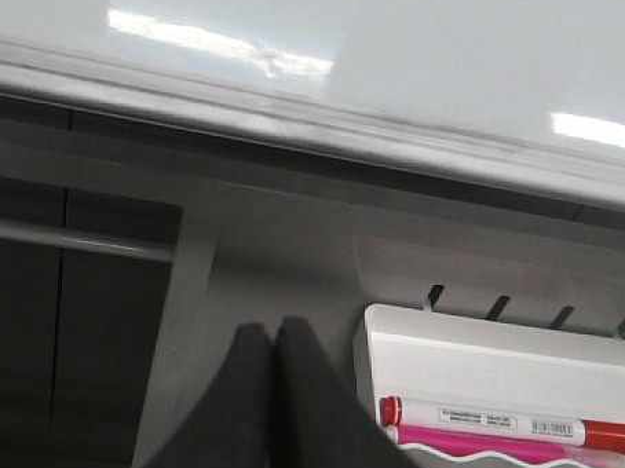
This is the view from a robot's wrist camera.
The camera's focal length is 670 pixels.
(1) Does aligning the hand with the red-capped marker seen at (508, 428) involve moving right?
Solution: Yes.
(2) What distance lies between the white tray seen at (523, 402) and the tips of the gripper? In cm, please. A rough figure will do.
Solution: 31
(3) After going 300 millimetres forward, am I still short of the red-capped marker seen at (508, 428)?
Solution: No.
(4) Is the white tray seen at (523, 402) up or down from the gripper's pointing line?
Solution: down
